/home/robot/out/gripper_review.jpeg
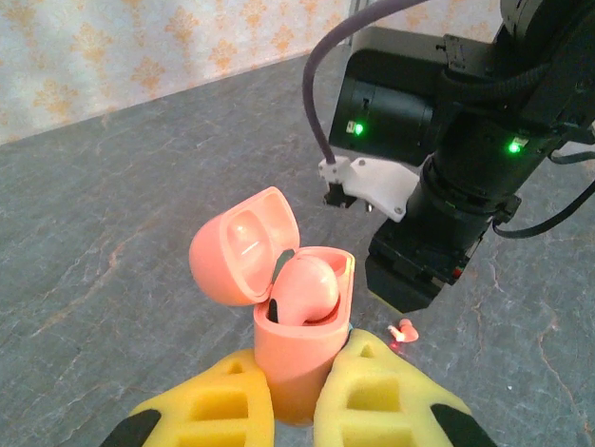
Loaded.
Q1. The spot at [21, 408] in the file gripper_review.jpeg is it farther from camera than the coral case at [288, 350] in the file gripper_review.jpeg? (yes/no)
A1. yes

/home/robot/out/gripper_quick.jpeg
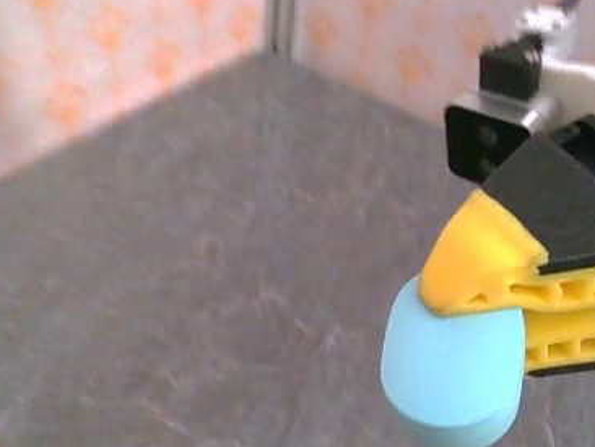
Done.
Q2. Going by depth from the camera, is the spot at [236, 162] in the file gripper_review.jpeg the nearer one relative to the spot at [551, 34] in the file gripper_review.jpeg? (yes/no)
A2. no

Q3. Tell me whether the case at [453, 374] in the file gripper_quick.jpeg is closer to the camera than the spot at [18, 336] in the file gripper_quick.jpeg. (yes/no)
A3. yes

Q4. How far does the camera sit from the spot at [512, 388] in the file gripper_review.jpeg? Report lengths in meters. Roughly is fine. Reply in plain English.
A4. That's 0.34 metres.

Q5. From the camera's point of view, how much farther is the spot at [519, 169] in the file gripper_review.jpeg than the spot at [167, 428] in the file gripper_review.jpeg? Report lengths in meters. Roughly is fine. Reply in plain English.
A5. Estimated 0.15 metres.

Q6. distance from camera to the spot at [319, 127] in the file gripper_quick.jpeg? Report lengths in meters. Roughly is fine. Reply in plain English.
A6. Roughly 0.76 metres.

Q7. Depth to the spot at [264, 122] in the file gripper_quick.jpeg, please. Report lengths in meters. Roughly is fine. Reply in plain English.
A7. 0.76 metres from the camera.

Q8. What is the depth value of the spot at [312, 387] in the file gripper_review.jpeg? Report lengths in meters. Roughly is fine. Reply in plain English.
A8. About 0.08 metres.

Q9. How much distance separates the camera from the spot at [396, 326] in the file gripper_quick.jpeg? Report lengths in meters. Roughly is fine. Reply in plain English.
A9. Around 0.20 metres.

